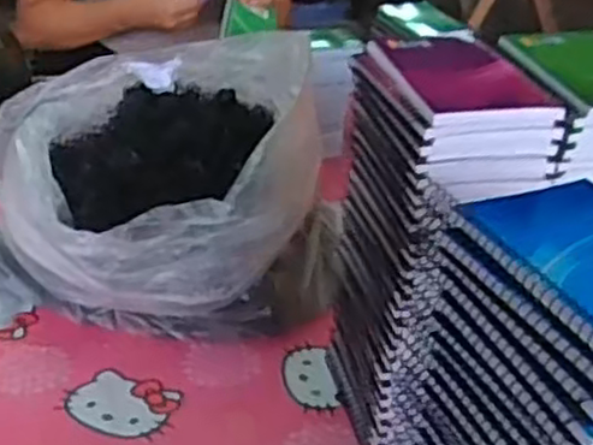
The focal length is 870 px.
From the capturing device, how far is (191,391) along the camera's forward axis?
0.714 metres

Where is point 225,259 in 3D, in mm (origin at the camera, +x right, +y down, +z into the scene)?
(-62, 31, 743)

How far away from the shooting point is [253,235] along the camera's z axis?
746 millimetres

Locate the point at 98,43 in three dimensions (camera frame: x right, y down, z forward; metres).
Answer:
(-0.319, -0.285, 1.372)

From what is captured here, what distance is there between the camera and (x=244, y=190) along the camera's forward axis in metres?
0.724

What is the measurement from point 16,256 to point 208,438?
261mm

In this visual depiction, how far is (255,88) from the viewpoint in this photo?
93.7 cm

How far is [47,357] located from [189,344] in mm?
124

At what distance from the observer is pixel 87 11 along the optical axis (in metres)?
1.369

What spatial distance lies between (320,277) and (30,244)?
10.95 inches

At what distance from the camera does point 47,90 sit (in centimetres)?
90.5

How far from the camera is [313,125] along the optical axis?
2.692ft

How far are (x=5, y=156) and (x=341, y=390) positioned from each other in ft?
1.272

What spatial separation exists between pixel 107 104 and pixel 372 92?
16.42 inches

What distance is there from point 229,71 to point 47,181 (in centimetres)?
26.0

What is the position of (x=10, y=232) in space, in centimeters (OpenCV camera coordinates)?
(-26.4, 0.9, 78.1)

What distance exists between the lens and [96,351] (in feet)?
2.456

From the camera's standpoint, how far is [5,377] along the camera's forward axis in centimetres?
71.2
